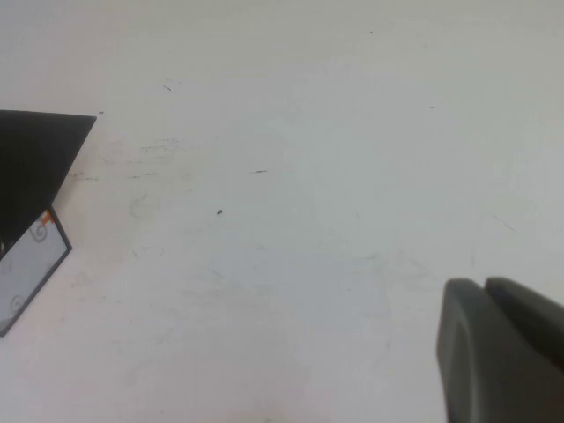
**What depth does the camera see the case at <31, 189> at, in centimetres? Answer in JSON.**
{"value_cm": 30.2}

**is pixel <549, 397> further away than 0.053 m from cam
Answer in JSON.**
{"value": true}

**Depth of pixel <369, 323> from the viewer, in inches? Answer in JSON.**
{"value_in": 10.4}

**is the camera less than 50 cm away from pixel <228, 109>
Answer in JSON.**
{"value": true}

